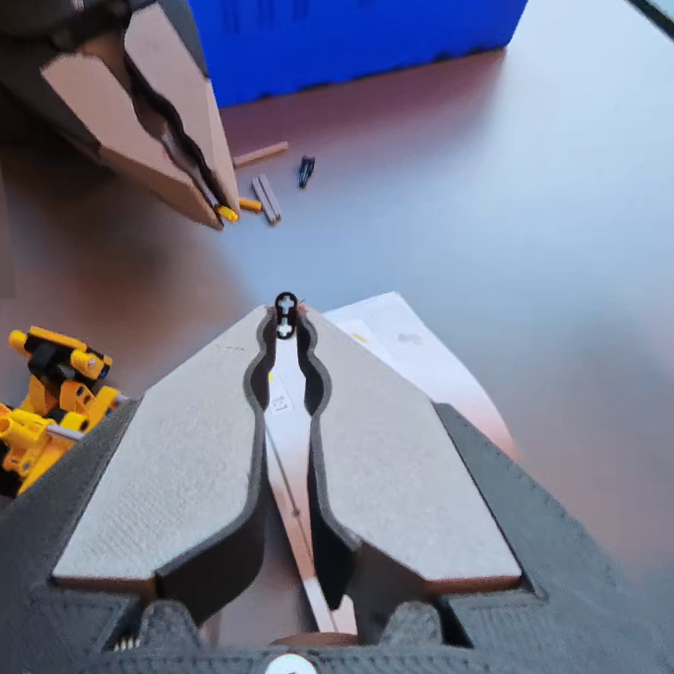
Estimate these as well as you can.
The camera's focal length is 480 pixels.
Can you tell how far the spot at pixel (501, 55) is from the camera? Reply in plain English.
I'd estimate 41.4 centimetres.
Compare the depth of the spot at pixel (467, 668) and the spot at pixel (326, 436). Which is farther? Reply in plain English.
Farther: the spot at pixel (326, 436)
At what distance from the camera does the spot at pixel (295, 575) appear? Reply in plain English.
Maybe 18.7 centimetres.
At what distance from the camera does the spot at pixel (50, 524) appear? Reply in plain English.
6.5 centimetres, roughly.
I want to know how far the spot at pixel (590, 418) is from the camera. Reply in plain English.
Roughly 23.5 centimetres.
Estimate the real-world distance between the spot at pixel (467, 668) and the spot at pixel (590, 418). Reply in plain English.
Straight line: 21.0 centimetres.
